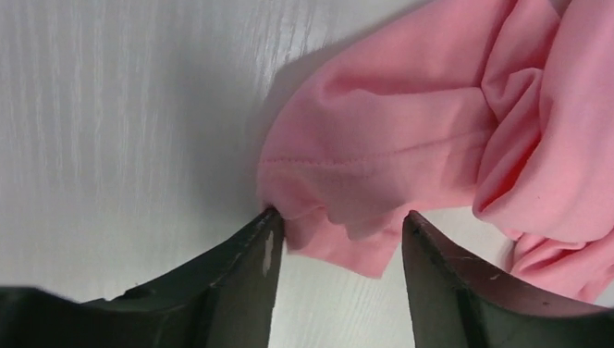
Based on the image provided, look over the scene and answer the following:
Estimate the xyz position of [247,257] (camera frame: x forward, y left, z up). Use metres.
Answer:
(0.100, 0.014, -0.021)

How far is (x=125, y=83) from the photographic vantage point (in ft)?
0.370

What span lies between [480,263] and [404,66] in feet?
0.251

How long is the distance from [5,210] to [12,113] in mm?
28

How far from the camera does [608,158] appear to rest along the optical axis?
0.155 metres

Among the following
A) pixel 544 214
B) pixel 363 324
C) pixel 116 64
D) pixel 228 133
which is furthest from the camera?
pixel 363 324

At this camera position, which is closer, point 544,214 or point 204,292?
point 204,292

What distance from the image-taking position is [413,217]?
13.2cm

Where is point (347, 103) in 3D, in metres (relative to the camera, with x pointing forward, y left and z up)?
(0.131, -0.013, 0.023)

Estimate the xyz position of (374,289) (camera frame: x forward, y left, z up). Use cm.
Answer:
(19.4, -3.3, -5.6)

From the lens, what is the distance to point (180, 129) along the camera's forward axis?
0.406ft

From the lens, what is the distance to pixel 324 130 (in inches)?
5.25

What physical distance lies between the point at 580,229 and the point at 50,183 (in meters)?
0.207

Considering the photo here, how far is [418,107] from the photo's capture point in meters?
0.139

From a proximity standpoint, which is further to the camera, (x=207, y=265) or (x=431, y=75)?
(x=431, y=75)

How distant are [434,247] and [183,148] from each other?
0.263ft

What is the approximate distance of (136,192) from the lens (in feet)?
0.418

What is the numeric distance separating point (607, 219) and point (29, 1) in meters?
0.235

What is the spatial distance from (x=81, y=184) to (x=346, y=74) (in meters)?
0.087

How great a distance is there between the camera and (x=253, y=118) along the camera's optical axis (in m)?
0.131

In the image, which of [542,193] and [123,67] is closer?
[123,67]

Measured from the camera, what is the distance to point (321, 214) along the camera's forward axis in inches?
5.97

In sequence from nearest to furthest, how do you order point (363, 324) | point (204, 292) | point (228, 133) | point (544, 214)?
point (204, 292) → point (228, 133) → point (544, 214) → point (363, 324)
